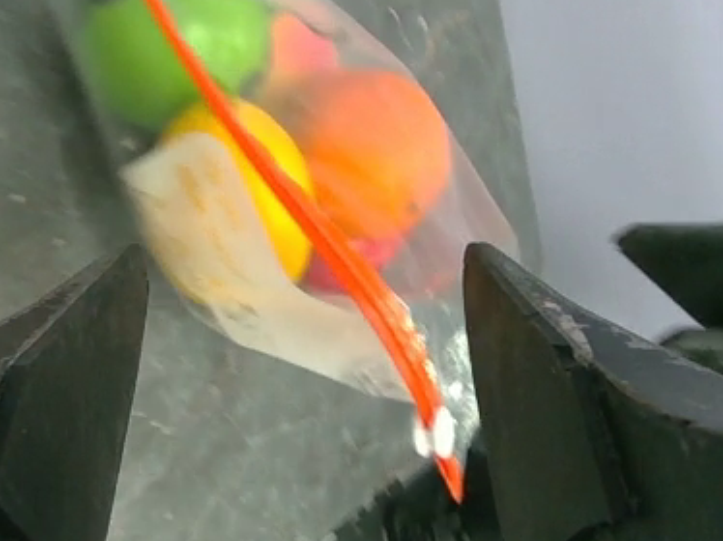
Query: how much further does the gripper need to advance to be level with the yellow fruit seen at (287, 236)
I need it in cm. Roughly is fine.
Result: Approximately 8 cm
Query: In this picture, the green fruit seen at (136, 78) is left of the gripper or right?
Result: Left
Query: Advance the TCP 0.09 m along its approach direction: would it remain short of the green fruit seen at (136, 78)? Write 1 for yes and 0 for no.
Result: 1
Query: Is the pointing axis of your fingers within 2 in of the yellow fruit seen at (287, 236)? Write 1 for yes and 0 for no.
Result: 0
